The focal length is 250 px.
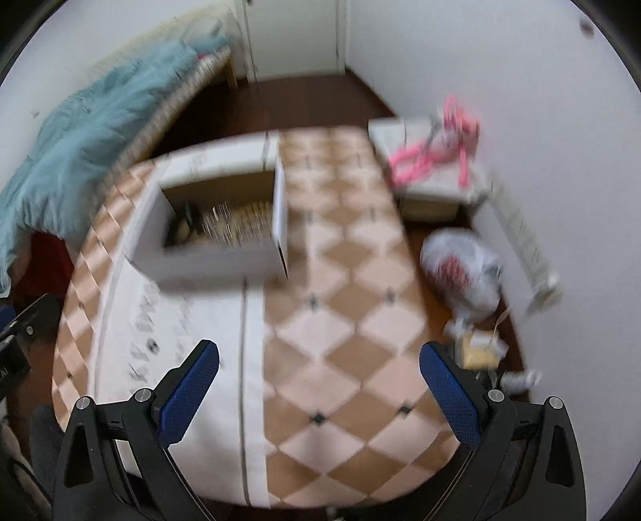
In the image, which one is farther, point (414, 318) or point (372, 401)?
point (414, 318)

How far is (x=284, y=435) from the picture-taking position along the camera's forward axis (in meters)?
0.196

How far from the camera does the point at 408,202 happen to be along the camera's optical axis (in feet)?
2.393

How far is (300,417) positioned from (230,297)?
0.149 metres

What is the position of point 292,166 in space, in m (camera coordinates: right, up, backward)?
(-0.042, 0.170, -0.371)

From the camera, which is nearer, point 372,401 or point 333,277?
point 372,401

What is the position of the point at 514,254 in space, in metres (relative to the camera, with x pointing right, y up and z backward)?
(0.580, 0.053, -0.560)

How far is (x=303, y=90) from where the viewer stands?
60.95 inches

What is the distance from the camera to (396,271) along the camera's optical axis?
0.902ft

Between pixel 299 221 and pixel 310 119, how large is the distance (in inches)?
50.66

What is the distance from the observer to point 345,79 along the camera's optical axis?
168.7cm

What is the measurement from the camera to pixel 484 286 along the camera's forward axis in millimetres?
568

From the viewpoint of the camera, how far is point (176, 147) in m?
1.219

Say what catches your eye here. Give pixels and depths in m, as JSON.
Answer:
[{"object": "table", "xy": [353, 312], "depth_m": 0.254}, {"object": "pink plush toy", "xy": [436, 152], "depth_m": 0.699}, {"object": "white plastic bag", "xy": [460, 269], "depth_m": 0.561}]

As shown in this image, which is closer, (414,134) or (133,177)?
(133,177)

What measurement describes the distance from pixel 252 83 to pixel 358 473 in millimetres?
2575

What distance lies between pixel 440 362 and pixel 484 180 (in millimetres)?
805

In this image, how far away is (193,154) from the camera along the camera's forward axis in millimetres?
415
